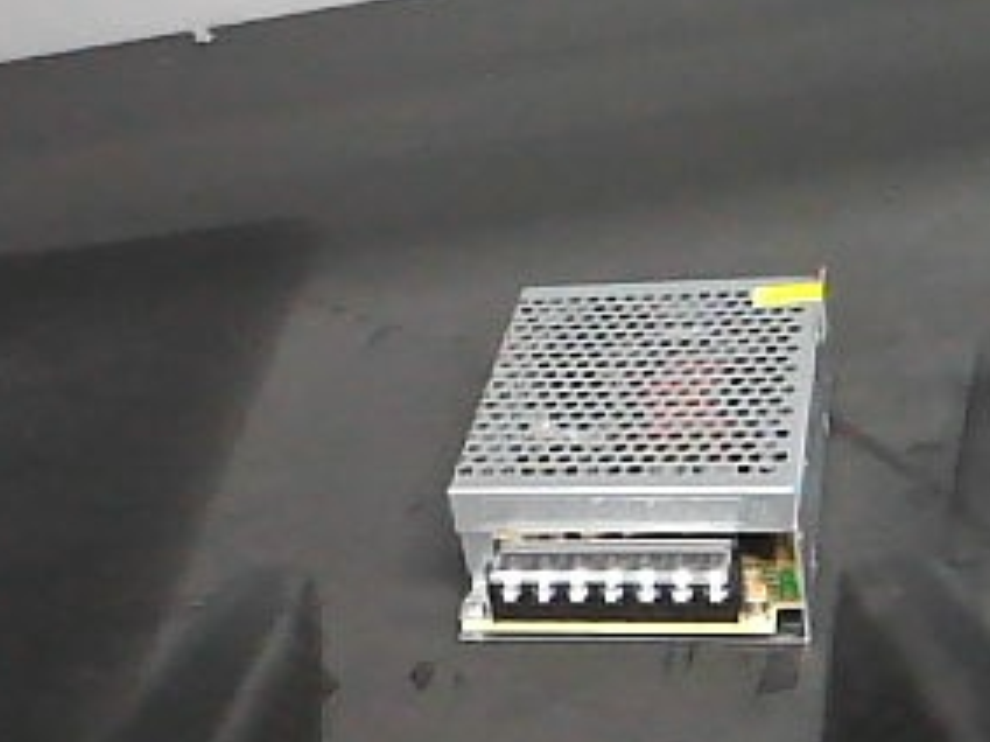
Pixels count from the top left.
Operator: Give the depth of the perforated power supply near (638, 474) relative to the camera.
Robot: 465 mm or so.
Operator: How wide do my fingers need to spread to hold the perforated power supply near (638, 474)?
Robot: It measures about 99 mm.
